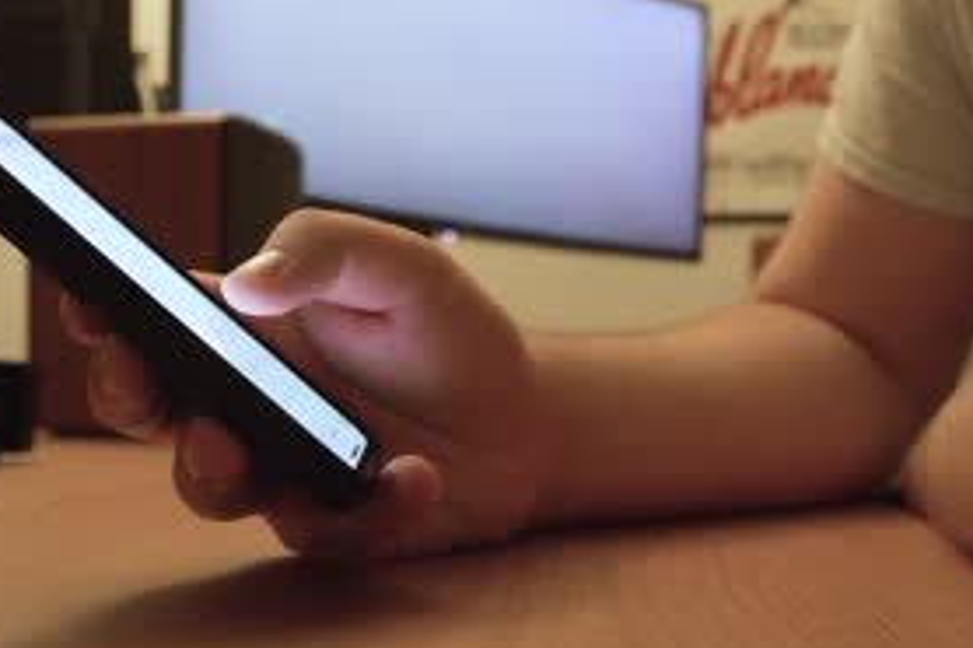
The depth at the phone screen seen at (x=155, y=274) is 15.9 inches.
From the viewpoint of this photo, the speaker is 33.6 inches away.
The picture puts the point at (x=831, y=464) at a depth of 23.9 inches.
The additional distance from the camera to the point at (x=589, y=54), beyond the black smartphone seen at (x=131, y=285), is 27.0 inches.
